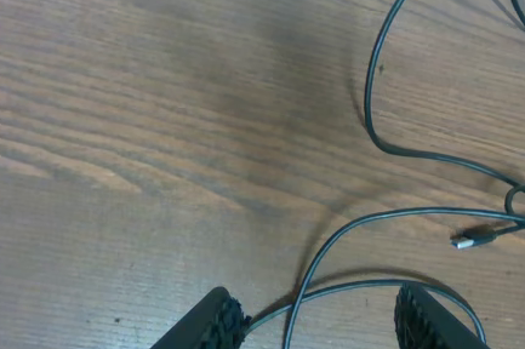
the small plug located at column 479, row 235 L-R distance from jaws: right 0.133 meters
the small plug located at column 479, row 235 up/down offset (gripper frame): down 0.114 meters
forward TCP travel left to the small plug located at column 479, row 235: 0.191 meters
